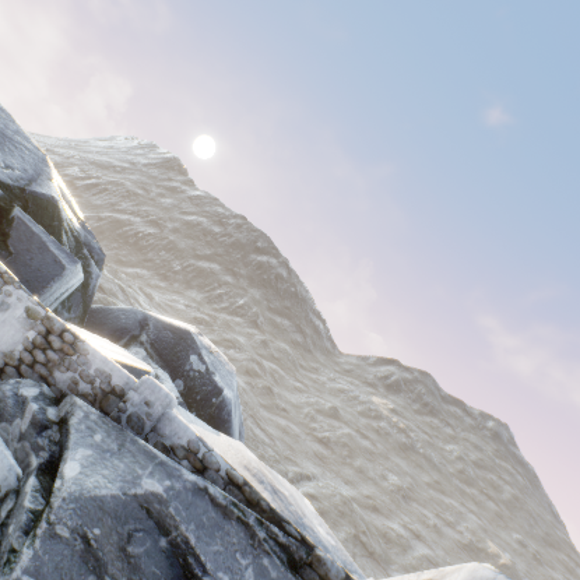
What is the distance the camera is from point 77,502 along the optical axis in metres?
5.87

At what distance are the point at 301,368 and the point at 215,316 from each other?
19205mm

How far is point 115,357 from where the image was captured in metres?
12.1

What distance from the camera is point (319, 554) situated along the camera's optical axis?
24.4ft

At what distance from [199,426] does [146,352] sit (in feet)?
15.5

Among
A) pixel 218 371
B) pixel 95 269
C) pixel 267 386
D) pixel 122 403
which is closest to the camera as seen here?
pixel 122 403

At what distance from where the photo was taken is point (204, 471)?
7.70 metres

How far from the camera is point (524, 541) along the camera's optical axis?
238 ft

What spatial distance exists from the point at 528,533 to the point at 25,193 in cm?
9044

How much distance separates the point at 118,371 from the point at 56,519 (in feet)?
9.47

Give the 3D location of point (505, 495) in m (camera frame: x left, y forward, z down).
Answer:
(-35.82, 86.19, 34.77)

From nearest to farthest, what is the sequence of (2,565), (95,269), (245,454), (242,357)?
1. (2,565)
2. (245,454)
3. (95,269)
4. (242,357)

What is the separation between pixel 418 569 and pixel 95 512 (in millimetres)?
39784

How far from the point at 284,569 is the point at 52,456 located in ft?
12.8

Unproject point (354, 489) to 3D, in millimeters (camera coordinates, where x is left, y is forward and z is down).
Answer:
(-5825, 47274, 19499)

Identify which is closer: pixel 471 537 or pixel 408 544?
pixel 408 544

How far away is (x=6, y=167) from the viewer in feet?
41.6

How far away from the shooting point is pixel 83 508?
5.88 metres

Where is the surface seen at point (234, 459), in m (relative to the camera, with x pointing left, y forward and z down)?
(1.72, 13.24, 4.83)

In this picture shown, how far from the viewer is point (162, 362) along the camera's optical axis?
17447 mm

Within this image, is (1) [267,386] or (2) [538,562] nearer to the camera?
(1) [267,386]

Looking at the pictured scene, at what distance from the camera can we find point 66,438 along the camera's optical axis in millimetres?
6818

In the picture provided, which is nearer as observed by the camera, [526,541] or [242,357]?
[242,357]
